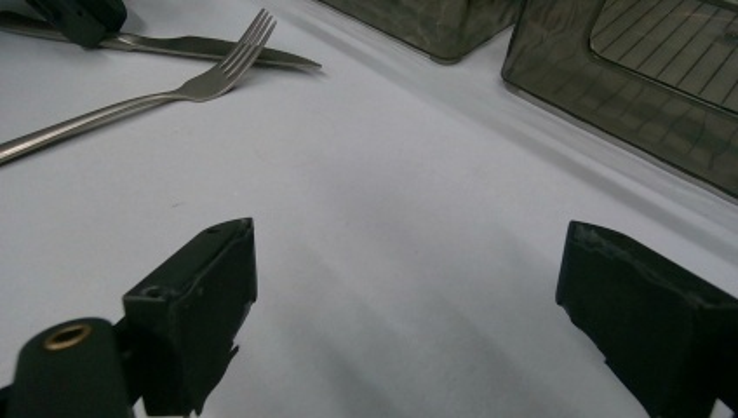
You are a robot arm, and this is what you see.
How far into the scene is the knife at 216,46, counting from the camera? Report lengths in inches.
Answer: 9in
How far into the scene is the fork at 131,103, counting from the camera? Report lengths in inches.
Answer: 8in
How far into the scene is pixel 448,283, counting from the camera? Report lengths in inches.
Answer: 5in
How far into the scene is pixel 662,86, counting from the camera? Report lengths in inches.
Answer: 6in
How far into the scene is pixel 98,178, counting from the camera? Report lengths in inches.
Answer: 7in
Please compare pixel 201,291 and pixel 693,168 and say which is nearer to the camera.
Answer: Pixel 201,291
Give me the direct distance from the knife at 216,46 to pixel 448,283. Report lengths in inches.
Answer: 8in
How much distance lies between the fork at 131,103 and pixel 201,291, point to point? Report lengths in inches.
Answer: 7in
